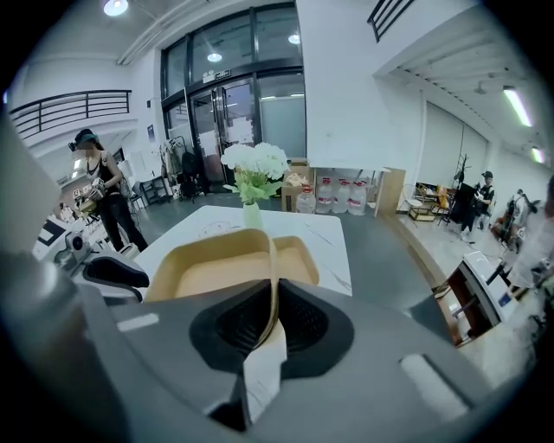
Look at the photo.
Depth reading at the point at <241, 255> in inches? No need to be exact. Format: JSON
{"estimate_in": 6}
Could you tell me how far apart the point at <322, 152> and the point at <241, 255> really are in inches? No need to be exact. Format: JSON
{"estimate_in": 99}
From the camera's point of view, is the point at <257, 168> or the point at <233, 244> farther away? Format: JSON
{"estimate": "point at <257, 168>"}
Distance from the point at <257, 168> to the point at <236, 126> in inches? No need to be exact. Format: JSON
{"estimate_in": 115}
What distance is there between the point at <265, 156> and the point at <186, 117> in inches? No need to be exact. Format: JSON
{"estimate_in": 151}
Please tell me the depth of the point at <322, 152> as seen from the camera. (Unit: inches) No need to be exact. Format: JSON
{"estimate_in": 86}
